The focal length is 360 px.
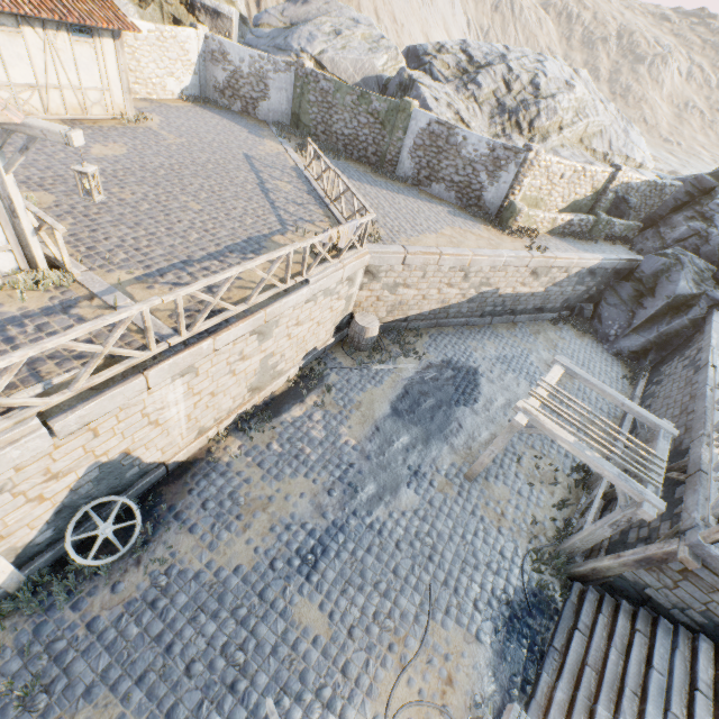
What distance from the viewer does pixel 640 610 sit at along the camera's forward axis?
7.61 m

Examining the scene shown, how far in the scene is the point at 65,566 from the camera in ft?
21.7

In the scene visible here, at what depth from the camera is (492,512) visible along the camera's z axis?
952cm

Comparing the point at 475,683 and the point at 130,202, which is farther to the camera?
the point at 130,202

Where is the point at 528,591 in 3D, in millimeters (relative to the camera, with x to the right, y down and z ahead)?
(3887, 5334, 8266)

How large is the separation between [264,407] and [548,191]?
16.3 metres

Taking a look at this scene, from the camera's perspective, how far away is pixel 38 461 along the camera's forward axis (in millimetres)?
5355

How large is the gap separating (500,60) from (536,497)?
2669 cm

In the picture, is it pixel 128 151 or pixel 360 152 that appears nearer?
pixel 128 151

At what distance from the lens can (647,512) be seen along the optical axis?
6.88m

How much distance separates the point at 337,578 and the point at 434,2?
263 feet

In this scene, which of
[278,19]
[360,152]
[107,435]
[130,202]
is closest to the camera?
[107,435]

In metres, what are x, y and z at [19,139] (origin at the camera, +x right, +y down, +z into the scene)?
(-10.81, -6.99, 11.44)

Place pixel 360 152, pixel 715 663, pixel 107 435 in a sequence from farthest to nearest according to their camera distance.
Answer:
1. pixel 360 152
2. pixel 715 663
3. pixel 107 435

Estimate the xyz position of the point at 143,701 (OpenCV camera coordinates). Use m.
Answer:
(-3.40, 5.37, 5.65)

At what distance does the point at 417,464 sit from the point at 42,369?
8429mm

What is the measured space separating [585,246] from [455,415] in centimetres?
1220

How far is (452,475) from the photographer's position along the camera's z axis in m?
10.1

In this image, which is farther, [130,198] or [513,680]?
[130,198]

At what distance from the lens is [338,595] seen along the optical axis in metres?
7.31

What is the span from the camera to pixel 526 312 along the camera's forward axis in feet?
56.7

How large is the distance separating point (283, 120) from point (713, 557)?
79.4 feet

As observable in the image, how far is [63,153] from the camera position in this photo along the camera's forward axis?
37.7 feet
